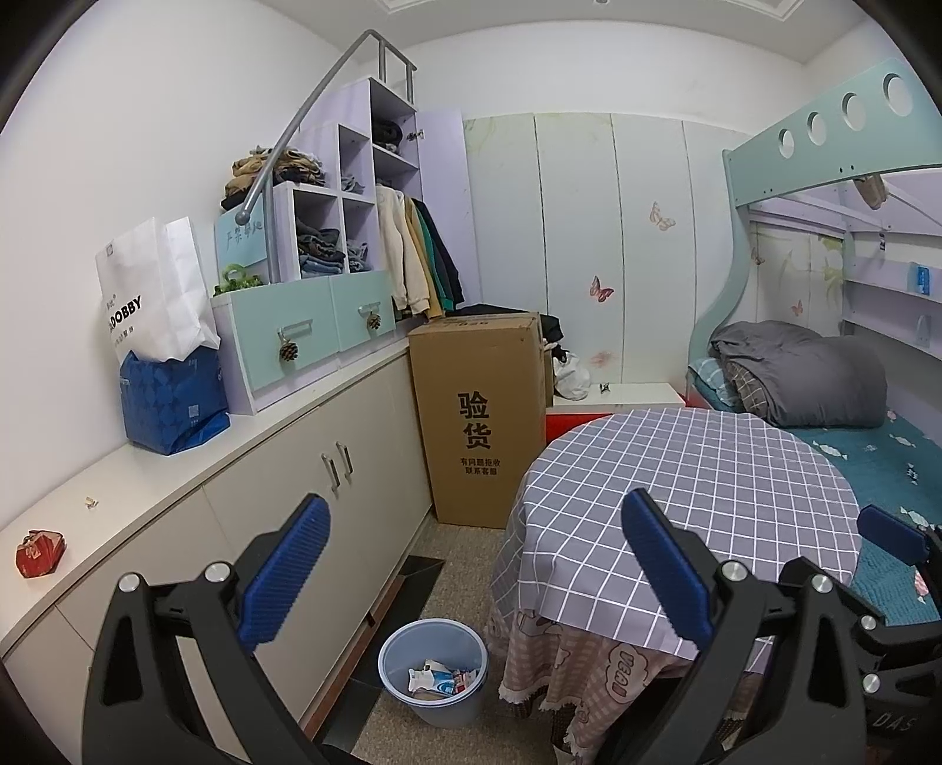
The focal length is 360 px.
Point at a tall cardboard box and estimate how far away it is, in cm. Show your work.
Location: (476, 368)
Opposite edges: (421, 426), (545, 418)
Apparent size = sqrt((545 - 421)^2 + (426 - 418)^2) = 124 px
Physical size: about 46.2 cm
Distance from the camera = focal length * physical size / apparent size = 360 * 46.2 / 124 = 134.1 cm
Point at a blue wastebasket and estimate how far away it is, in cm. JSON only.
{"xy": [446, 641], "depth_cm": 76.5}
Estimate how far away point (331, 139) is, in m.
0.958
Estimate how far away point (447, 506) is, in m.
1.478
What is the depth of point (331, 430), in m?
0.880
